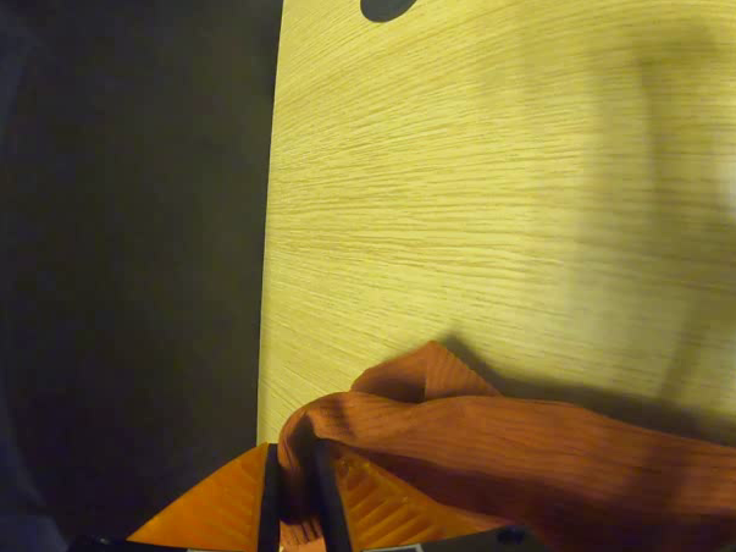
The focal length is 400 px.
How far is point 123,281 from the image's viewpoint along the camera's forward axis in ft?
0.732

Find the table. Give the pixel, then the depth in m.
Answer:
(547, 164), 0.120 m

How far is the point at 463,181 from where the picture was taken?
151 millimetres

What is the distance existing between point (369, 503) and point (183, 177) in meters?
0.253

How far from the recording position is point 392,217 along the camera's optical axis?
0.185 metres

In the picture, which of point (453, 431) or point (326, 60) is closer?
point (453, 431)

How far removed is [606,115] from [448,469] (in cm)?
14.2

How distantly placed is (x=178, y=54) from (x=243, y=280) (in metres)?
0.215

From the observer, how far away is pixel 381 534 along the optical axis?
7.8 centimetres

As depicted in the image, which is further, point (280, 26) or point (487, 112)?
point (280, 26)

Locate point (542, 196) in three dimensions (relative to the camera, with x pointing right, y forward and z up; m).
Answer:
(0.061, 0.123, 0.030)

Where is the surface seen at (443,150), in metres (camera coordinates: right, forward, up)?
(0.034, 0.157, 0.059)

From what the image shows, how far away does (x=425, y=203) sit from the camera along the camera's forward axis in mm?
168

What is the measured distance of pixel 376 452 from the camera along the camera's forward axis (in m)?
0.134

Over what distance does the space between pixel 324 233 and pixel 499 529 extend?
0.198m

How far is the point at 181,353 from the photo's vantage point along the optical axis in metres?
0.259

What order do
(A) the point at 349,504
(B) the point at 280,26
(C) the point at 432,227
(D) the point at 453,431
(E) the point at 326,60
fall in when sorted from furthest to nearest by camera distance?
(B) the point at 280,26 → (E) the point at 326,60 → (C) the point at 432,227 → (D) the point at 453,431 → (A) the point at 349,504

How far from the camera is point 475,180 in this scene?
14.6 cm
